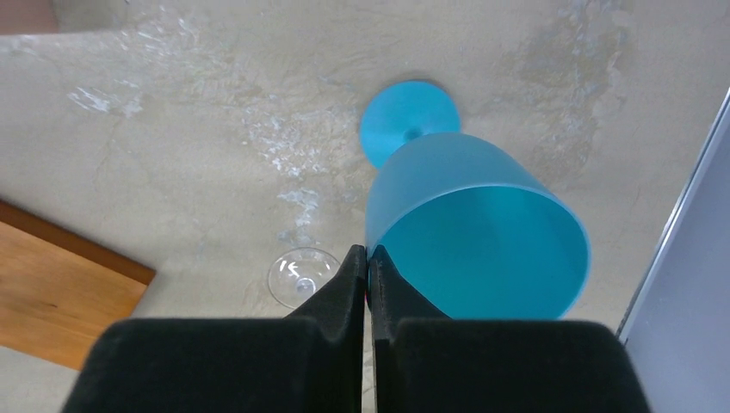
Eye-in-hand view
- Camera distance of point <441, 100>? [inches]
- 10.9 inches
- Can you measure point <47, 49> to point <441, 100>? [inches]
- 10.4 inches
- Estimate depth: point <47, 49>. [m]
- 0.238 meters
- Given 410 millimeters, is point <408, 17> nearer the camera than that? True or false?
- true
